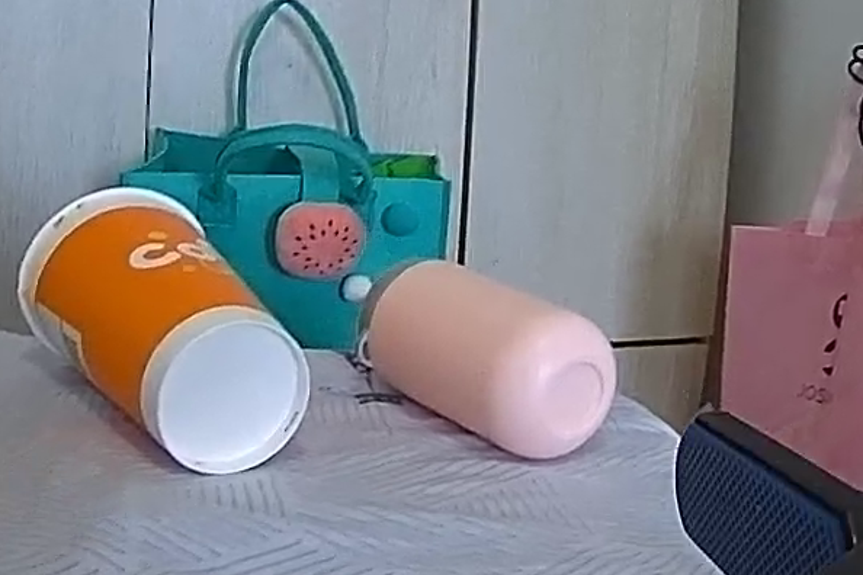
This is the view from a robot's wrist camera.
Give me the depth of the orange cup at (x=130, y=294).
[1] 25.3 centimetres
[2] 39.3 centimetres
2
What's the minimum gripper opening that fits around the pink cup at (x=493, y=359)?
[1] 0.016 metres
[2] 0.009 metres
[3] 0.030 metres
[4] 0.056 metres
4
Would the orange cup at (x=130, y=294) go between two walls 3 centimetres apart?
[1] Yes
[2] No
2
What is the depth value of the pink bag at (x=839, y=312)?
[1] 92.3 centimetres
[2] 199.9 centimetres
1
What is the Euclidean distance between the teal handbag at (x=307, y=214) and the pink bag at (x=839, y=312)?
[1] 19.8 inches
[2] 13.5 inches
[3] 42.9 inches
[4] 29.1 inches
1
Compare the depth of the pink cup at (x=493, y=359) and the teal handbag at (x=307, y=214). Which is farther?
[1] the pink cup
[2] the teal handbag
2
